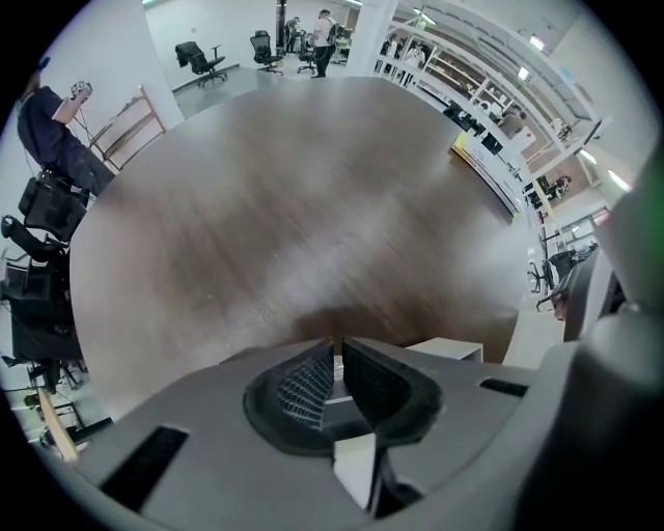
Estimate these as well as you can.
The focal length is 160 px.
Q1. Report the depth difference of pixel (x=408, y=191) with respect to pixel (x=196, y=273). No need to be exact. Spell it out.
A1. three inches

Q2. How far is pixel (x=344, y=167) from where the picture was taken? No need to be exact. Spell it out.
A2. eight inches

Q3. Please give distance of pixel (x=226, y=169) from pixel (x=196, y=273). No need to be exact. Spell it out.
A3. six inches

